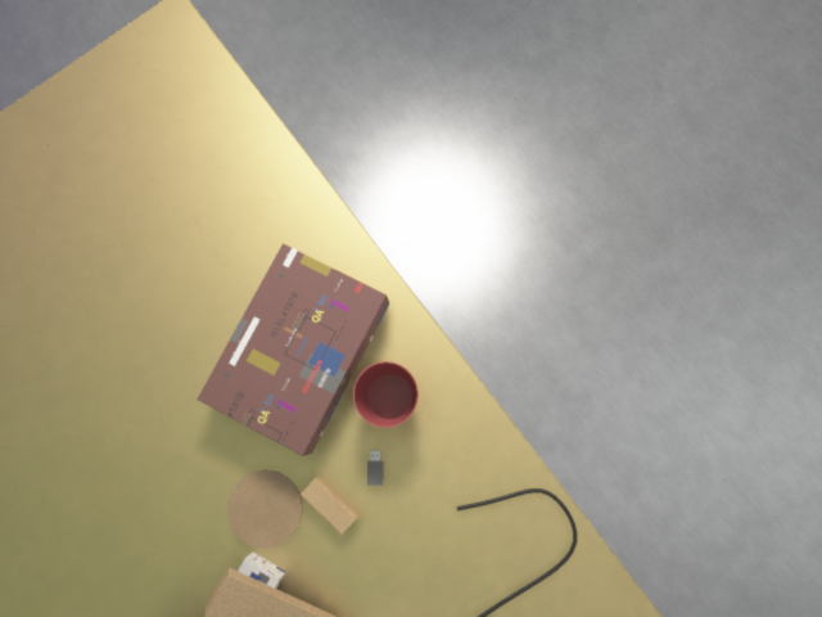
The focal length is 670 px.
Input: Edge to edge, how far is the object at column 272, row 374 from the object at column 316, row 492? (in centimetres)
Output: 3
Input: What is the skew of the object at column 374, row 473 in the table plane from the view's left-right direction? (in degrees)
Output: 90
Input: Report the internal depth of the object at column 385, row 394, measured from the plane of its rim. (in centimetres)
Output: 7
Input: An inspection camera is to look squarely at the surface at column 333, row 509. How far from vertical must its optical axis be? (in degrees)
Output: 1
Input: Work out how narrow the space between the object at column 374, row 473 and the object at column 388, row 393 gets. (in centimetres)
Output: 4
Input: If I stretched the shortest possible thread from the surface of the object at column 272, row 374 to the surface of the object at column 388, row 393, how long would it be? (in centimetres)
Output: 2
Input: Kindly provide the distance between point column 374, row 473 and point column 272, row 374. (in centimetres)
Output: 17
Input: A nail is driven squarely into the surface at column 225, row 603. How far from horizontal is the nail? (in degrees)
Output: 70
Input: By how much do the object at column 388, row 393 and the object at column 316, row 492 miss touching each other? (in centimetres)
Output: 10
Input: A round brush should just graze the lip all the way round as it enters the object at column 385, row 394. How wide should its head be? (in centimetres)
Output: 7
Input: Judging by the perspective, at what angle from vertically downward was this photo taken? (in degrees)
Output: 10
